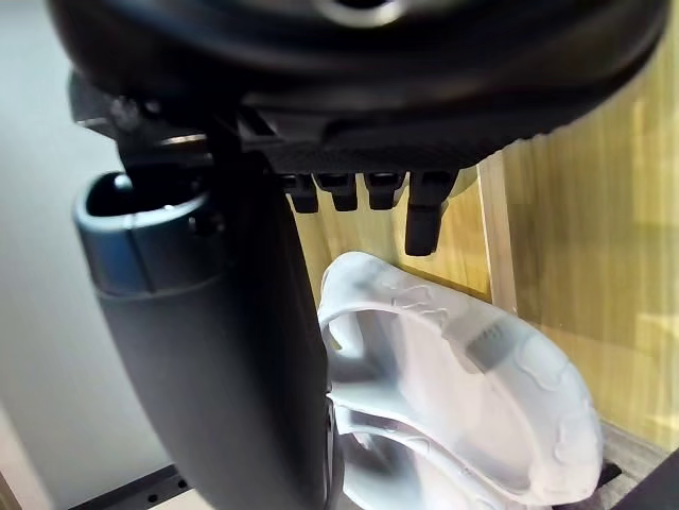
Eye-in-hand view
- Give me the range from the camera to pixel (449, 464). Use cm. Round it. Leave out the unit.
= 16
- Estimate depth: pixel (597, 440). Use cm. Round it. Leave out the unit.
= 12
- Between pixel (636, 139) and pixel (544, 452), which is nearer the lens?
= pixel (544, 452)
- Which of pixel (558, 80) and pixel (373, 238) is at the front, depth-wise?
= pixel (558, 80)
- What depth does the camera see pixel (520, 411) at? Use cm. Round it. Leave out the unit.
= 12
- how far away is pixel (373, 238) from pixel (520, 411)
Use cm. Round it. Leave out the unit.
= 14
